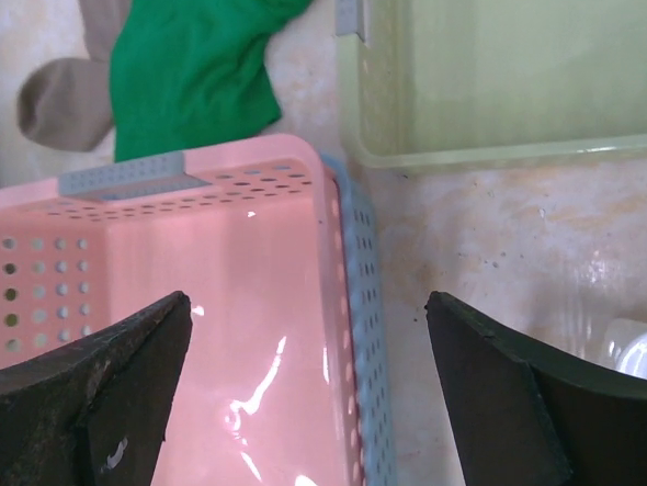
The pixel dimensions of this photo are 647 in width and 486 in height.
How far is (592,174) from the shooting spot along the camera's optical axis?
237mm

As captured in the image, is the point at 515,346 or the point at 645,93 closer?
the point at 515,346

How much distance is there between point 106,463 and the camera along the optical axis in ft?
0.289

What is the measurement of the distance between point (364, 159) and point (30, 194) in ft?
0.586

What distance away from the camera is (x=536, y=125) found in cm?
24.5

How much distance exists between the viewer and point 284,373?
26.6 cm

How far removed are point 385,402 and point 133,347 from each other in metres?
0.190

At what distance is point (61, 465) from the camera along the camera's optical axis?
0.237ft

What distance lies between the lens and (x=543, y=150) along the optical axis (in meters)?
0.206

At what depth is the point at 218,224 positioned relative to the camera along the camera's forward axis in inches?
11.05

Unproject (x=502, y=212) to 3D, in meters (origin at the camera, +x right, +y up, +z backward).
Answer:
(0.106, 0.018, -0.254)

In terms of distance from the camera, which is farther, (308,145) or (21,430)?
(308,145)

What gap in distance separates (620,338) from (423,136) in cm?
15.4

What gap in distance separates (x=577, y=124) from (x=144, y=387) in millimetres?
250

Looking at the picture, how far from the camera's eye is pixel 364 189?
28.2cm

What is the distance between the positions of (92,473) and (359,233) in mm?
154

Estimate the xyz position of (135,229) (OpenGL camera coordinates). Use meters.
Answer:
(-0.132, 0.009, -0.300)

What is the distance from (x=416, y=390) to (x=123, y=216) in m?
0.220

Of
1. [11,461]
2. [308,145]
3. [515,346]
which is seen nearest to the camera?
[11,461]

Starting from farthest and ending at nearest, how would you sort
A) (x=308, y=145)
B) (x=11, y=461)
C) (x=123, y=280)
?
(x=123, y=280) → (x=308, y=145) → (x=11, y=461)

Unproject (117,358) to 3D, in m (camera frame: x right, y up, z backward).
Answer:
(-0.045, -0.025, -0.092)

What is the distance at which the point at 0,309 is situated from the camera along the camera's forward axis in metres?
0.240

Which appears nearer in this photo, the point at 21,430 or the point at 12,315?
the point at 21,430
